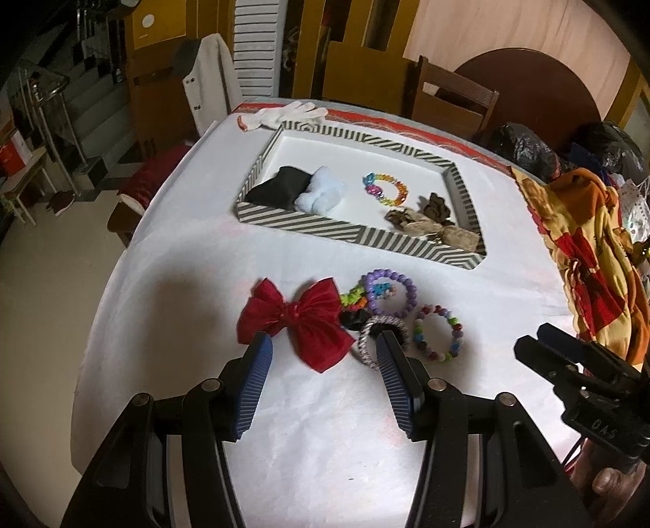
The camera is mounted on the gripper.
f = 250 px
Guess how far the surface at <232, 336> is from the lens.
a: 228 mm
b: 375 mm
a

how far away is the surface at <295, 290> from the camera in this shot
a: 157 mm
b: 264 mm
b

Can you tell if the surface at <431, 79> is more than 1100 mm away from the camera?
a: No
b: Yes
a

